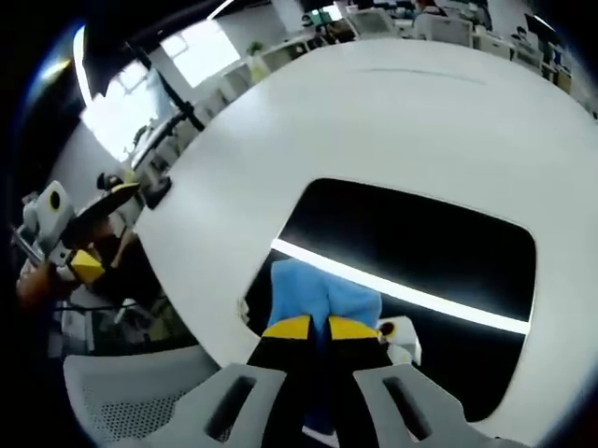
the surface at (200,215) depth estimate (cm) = 26.3
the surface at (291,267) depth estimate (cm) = 13.2
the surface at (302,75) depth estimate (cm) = 46.3
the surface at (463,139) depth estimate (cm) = 16.1
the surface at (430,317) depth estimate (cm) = 10.2
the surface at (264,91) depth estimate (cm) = 48.8
